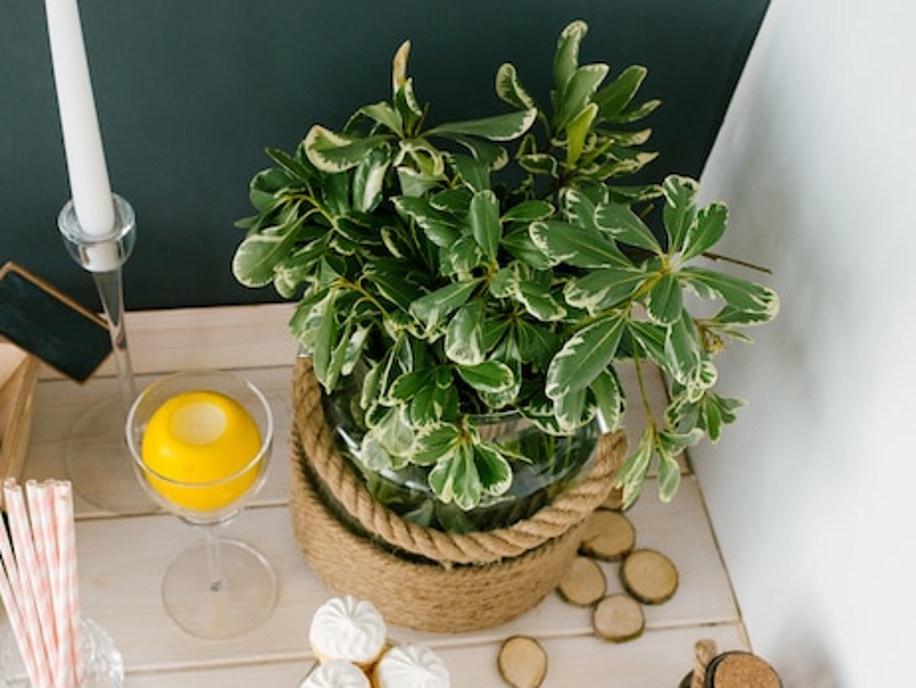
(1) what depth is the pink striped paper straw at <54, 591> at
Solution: Around 108.2 centimetres.
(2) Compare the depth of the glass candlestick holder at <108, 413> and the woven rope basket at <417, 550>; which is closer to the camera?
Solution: Pretty sure it's the woven rope basket.
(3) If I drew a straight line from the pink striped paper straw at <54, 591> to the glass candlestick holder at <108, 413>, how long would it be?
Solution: Roughly 28.3 centimetres in a straight line.
